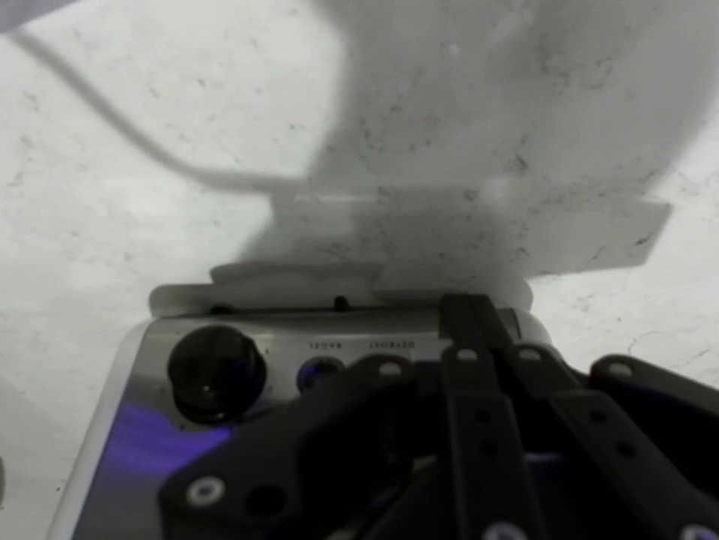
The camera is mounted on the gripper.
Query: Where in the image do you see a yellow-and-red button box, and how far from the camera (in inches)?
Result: no yellow-and-red button box in this image
